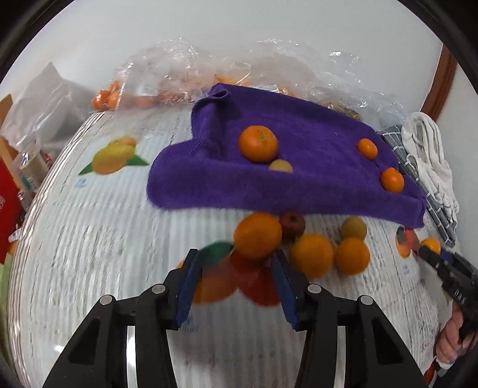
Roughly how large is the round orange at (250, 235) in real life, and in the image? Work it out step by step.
Real size ≈ 3.3 cm
Opposite edges: (233, 235), (281, 237)
Size in the image = √((281 − 233)² + (237 − 235)²) = 48 px
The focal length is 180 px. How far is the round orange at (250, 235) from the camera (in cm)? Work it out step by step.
Depth = focal length × real size / size in the image = 180 × 3.3 / 48 = 12.4 cm
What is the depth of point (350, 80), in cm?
26.4
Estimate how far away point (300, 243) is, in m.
0.119
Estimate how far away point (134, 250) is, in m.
0.118
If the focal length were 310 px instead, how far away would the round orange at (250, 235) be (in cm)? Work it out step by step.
Depth = focal length × real size / size in the image = 310 × 3.3 / 48 = 21.3 cm
